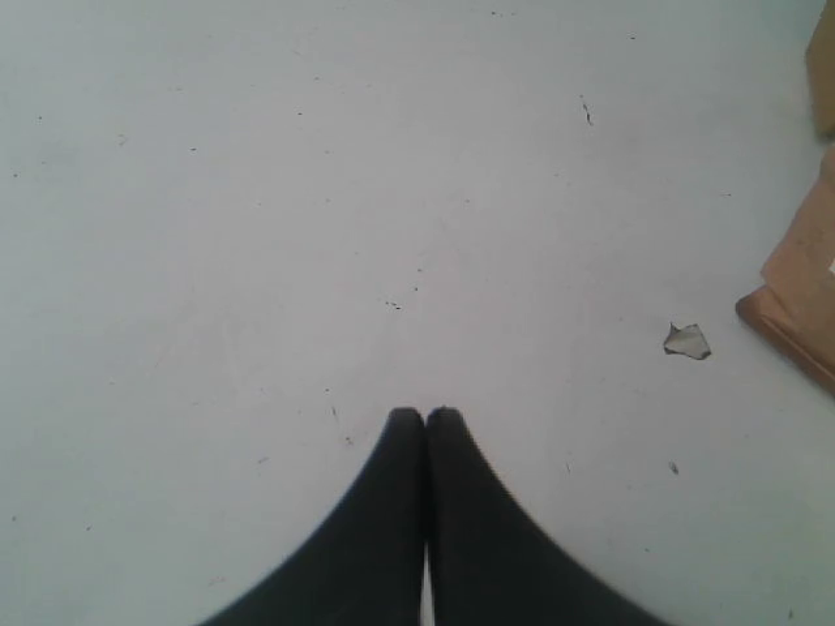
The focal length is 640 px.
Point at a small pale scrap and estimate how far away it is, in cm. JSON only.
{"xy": [688, 342], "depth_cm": 31.0}
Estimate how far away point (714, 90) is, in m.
0.486
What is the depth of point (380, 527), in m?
0.078
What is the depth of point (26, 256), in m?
0.374
